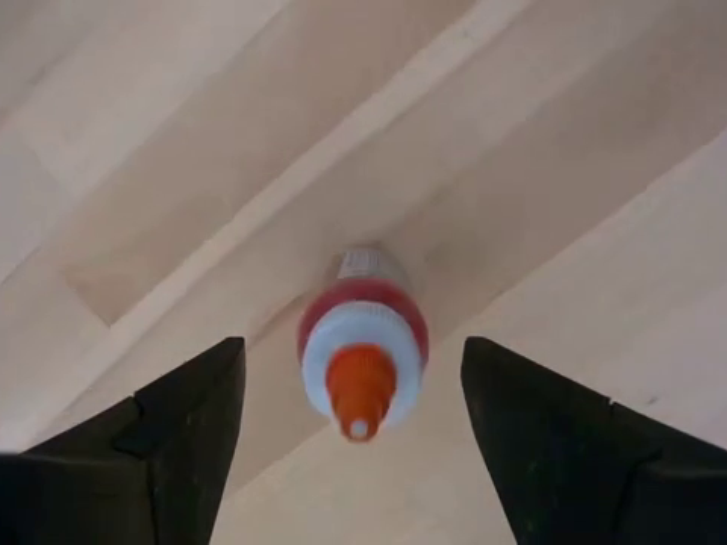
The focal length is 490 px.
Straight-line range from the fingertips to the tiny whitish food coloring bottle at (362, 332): 0.007 metres.
